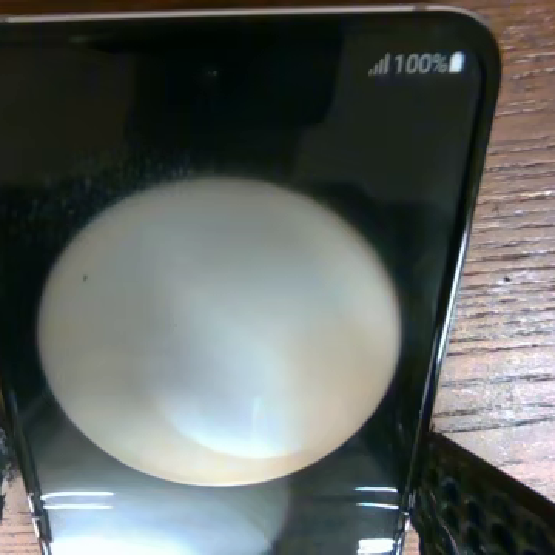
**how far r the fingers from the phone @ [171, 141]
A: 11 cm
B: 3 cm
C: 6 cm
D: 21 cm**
C

